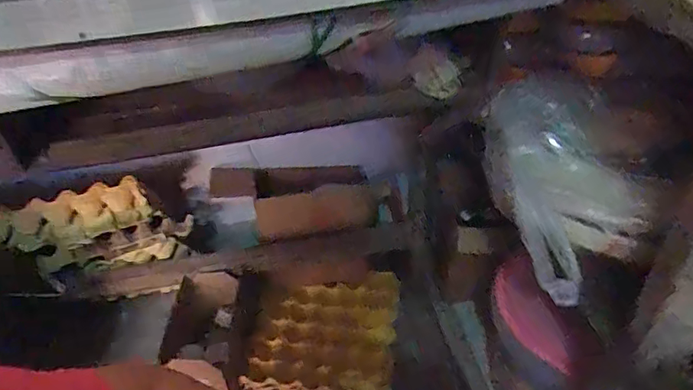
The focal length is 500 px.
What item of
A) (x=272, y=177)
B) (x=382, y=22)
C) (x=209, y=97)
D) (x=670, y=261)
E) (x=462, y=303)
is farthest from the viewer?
(x=272, y=177)

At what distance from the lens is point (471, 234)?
3.143 ft

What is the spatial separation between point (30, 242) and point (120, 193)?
0.560 feet

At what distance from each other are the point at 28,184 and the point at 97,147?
0.795 feet

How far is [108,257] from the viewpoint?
90.1 centimetres

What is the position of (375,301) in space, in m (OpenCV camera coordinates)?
(0.063, 0.233, 1.092)

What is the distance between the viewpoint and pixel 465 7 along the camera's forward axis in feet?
1.629

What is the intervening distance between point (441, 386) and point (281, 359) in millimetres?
305

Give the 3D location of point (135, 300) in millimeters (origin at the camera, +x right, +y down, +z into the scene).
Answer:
(-421, 212, 997)

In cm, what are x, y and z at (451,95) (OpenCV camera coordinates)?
(13.1, -12.4, 62.6)

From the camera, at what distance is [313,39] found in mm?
478

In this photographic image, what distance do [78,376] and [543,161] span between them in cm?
50.3

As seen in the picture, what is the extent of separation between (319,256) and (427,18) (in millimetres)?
639

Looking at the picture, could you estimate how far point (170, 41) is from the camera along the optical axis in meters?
0.434

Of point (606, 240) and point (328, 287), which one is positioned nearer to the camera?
point (606, 240)

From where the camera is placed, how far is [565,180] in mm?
581

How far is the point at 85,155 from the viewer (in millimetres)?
612

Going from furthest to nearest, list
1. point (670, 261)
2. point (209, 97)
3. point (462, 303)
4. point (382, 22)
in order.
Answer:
point (462, 303)
point (209, 97)
point (382, 22)
point (670, 261)

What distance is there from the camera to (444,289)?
1.038 metres

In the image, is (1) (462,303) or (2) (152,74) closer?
(2) (152,74)

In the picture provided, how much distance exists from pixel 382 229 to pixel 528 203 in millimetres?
508

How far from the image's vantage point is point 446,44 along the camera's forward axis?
543 mm

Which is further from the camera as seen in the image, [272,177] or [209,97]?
[272,177]
